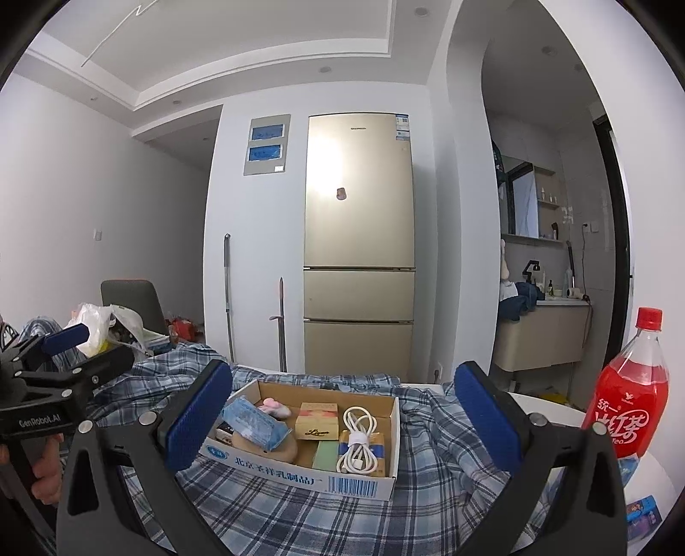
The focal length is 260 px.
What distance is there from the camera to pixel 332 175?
1.194 metres

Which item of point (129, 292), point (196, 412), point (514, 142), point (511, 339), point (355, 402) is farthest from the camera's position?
point (514, 142)

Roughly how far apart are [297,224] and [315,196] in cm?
55.3

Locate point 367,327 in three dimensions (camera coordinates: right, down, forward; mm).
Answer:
(121, 197, 1227)

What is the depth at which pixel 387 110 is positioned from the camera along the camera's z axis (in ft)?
5.351

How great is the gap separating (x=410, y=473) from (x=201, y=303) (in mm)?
3899

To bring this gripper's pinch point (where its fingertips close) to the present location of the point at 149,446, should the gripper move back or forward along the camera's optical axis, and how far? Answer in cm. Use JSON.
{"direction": "back", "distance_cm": 7.9}

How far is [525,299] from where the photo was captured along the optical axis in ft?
3.783

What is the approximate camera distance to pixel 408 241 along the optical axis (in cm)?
118.4

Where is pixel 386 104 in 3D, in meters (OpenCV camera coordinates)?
(0.337, -1.372, 1.627)

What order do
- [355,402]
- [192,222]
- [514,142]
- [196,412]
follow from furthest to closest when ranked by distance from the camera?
[192,222], [514,142], [355,402], [196,412]

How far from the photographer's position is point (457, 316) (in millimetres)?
1284

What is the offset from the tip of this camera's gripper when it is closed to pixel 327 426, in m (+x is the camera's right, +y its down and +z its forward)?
(-0.019, 0.142, 0.171)

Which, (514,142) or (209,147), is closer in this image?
(514,142)

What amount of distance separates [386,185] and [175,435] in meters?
1.257

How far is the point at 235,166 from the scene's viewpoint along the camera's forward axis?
5.749ft

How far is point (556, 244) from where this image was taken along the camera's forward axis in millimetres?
1543

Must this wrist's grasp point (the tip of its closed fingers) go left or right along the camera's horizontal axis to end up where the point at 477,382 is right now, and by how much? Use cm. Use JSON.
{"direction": "right", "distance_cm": 5.2}

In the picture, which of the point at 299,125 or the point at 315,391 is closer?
the point at 315,391

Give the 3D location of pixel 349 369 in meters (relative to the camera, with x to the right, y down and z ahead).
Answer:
(0.038, 0.414, 1.248)

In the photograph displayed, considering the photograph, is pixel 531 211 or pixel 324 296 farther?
pixel 531 211

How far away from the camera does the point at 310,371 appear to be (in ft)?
4.164

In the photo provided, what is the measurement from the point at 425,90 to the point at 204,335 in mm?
3641

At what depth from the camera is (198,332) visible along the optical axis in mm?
3092

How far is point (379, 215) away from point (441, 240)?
605 mm

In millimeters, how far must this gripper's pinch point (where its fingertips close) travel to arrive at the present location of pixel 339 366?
1180

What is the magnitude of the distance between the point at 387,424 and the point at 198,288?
3.756m
